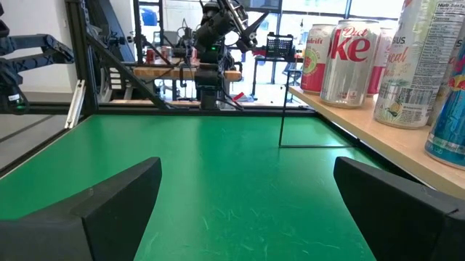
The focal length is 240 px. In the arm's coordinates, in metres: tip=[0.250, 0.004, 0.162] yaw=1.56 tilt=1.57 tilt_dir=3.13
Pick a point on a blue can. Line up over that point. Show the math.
Blue can: at (445, 147)
Going straight down, the gripper lands: below the picture
Offset right in the picture ≈ 0.181 m
Offset up in the picture ≈ 0.092 m
Picture right, in the arm's axes = (cos(yaw), sin(yaw)) = (cos(1.56), sin(1.56)) = (0.011, 1.000)
Picture up, in the arm's axes = (-sin(yaw), cos(yaw)) = (-1.000, 0.011)
Move = offset right * picture right + offset up * picture up = 0.181 * (0.011, 1.000) + 0.092 * (-1.000, 0.011) = (-0.090, 0.182) m
New position = tip + move = (0.250, 0.004) + (-0.090, 0.182) = (0.160, 0.186) m
Distance to move = sqrt((-0.090)^2 + 0.182^2) = 0.203 m
Lined up before the move (within 0.02 m)? 0.203 >= 0.02, so no
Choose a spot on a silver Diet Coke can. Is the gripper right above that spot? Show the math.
Silver Diet Coke can: at (356, 33)
Going straight down, the gripper lands: below the picture
Offset right in the picture ≈ 0.171 m
Offset up in the picture ≈ 0.278 m
Picture right, in the arm's axes = (cos(yaw), sin(yaw)) = (cos(1.56), sin(1.56)) = (0.011, 1.000)
Picture up, in the arm's axes = (-sin(yaw), cos(yaw)) = (-1.000, 0.011)
Move = offset right * picture right + offset up * picture up = 0.171 * (0.011, 1.000) + 0.278 * (-1.000, 0.011) = (-0.276, 0.174) m
New position = tip + move = (0.250, 0.004) + (-0.276, 0.174) = (-0.026, 0.178) m
Distance to move = sqrt((-0.276)^2 + 0.174^2) = 0.326 m
Lined up (within 0.02 m)? 0.326 >= 0.02, so no
